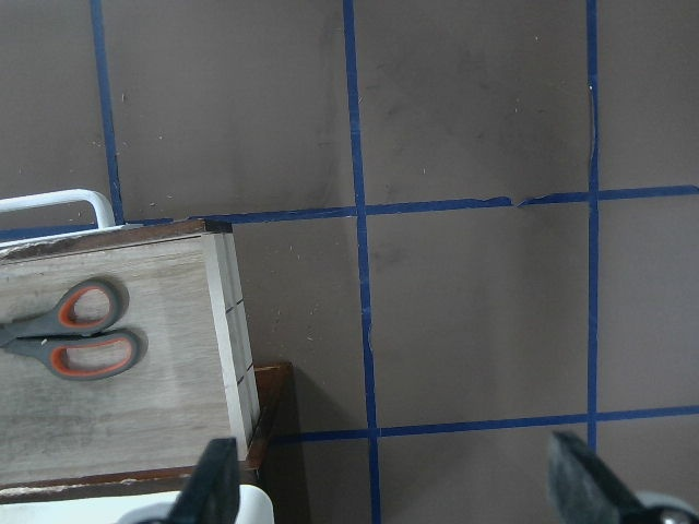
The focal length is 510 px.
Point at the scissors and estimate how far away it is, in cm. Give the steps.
Position in the image: (69, 343)
Edge pixels: (53, 308), (91, 379)
Apparent size = sqrt((91 - 53)^2 + (379 - 308)^2) = 81 px
True size ≈ 6.2 cm
Depth = focal length * true size / apparent size = 510 * 6.2 / 81 = 39.0 cm
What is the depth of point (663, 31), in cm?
49.7
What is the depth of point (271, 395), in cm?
44.8
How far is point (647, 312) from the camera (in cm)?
53.4
